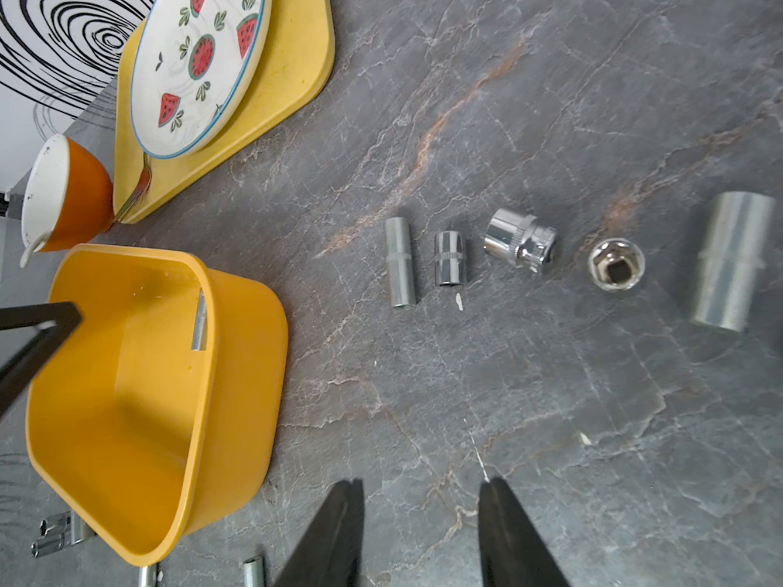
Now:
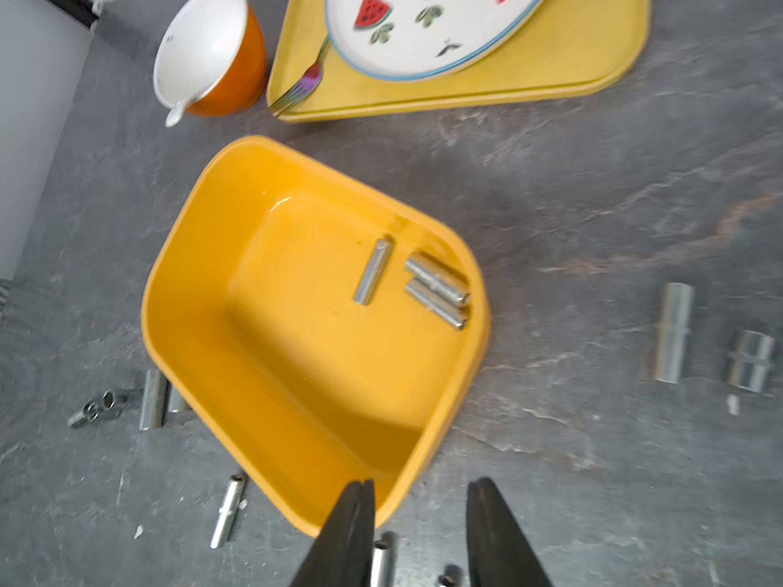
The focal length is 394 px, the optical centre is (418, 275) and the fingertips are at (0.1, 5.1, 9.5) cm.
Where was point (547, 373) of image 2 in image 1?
[337, 342]
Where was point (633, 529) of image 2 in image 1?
[419, 449]
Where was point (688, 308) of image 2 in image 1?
[402, 235]
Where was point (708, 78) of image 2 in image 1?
[386, 46]
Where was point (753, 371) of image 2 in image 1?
[450, 265]
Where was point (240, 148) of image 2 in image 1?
[69, 259]
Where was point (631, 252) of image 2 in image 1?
[368, 210]
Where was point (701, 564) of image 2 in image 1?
[470, 455]
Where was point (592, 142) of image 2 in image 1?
[327, 135]
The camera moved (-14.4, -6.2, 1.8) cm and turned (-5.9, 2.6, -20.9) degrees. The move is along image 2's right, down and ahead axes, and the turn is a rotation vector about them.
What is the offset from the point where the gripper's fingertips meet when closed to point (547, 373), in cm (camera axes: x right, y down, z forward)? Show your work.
Same point in image 1: (337, 342)
Lens distortion: small
Corrected for the turn = (337, 342) rotated by (5.9, -2.6, 20.9) degrees = (308, 266)
Parallax in x = 308 - 547 = -239 px
Pixels from centre = 308 - 418 = -110 px
Depth = (focal length * move right - pixels from centre * move ahead) / parallax = (394 * (-14.4) - (-110) * 1.8) / (-239) = (-5673.6 - (-198)) / (-239) = -5475.6 / (-239) = 22.9 cm
Right of the camera: about 7.5 cm
Down from the camera: about 5.3 cm
From the fingertips = (right, down, depth) - fingertips = (7.5, 5.3, 22.9) - (0.1, 5.1, 9.5) = (7.4, 0.2, 13.4) cm
Between the fingers? no
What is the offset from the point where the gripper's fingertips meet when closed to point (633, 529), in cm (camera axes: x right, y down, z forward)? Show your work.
Same point in image 1: (419, 449)
Lens distortion: small
Corrected for the turn = (419, 449) rotated by (5.9, -2.6, 20.9) degrees = (349, 390)
Parallax in x = 349 - 633 = -284 px
Pixels from centre = 349 - 418 = -69 px
Depth = (focal length * move right - pixels from centre * move ahead) / parallax = (394 * (-14.4) - (-69) * 1.8) / (-284) = (-5673.6 - (-124.2)) / (-284) = -5549.4 / (-284) = 19.5 cm
Right of the camera: about 10.7 cm
Down from the camera: about 11.8 cm
From the fingertips = (right, down, depth) - fingertips = (10.7, 11.8, 19.5) - (0.1, 5.1, 9.5) = (10.6, 6.7, 10.0) cm
Between the fingers? no
